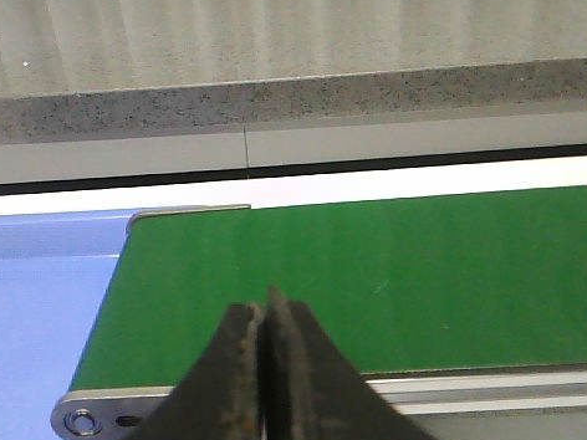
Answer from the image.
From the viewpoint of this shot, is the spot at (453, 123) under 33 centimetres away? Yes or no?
no
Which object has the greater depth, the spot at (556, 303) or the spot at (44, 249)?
the spot at (44, 249)
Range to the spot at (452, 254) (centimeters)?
33.2 centimetres
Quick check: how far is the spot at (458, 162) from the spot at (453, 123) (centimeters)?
3.9 centimetres
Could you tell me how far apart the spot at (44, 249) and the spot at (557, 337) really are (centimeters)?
36.4 centimetres
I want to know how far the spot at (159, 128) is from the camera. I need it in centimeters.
55.0 centimetres
